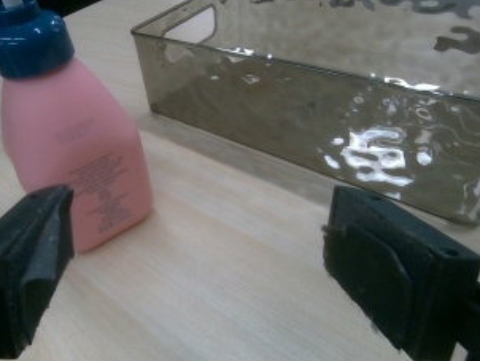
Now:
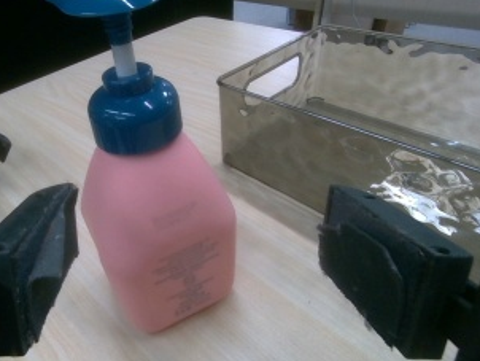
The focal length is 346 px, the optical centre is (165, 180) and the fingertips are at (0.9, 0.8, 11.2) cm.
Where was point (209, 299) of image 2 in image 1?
[129, 216]
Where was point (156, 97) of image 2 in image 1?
[44, 25]
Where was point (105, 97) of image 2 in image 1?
out of view
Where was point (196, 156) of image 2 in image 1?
[90, 78]
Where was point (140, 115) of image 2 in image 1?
[30, 38]
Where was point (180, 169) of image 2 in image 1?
[75, 89]
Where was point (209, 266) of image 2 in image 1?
[120, 181]
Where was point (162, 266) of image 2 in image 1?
[74, 179]
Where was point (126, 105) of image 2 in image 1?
[17, 32]
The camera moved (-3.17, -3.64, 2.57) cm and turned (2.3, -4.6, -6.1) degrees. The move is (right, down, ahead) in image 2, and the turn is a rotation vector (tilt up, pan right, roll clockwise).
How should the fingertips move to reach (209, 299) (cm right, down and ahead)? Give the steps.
In image 1: (129, 216)
Lens distortion: small
Corrected for the turn = (129, 216) rotated by (-2.3, 4.6, 6.1) degrees = (152, 227)
Shift in y = 227 - 299 = -72 px
Pixels from centre = 227 - 180 = 47 px
Depth = (focal length * move down - pixels from centre * move ahead) / shift = (346 * (-3.64) - 47 * 2.57) / (-72) = (-1259.44 - 120.79) / (-72) = -1380.23 / (-72) = 19.2 cm
Right of the camera = (x - centre x) * depth / focal length = (209 - 165) * 19.2 / 346 = 2.4 cm
Down from the camera = (y - centre y) * depth / focal length = (299 - 180) * 19.2 / 346 = 6.6 cm
Offset = (right, down, depth) - fingertips = (2.4, 6.6, 19.2) - (0.9, 0.8, 11.2) = (1.5, 5.8, 8.0) cm
Is that point where the fingertips would close? no
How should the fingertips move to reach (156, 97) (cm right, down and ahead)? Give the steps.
In image 1: (44, 25)
Lens distortion: small
Corrected for the turn = (44, 25) rotated by (-2.3, 4.6, 6.1) degrees = (92, 35)
Shift in x = 92 - 156 = -64 px
Pixels from centre = 92 - 165 = -73 px
Depth = (focal length * move right - pixels from centre * move ahead) / shift = (346 * (-3.17) - (-73) * 2.57) / (-64) = (-1096.82 - (-187.61)) / (-64) = -909.21 / (-64) = 14.2 cm
Right of the camera = (x - centre x) * depth / focal length = (156 - 165) * 14.2 / 346 = -0.4 cm
Down from the camera = (y - centre y) * depth / focal length = (97 - 180) * 14.2 / 346 = -3.4 cm
Offset = (right, down, depth) - fingertips = (-0.4, -3.4, 14.2) - (0.9, 0.8, 11.2) = (-1.3, -4.2, 3.0) cm
Is that point where the fingertips would close? no
